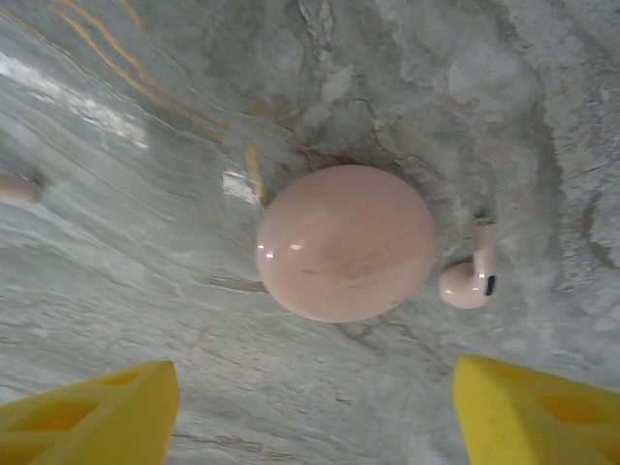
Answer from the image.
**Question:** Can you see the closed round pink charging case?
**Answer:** Yes

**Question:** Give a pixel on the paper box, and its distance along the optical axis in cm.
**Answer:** I can't spot any paper box.

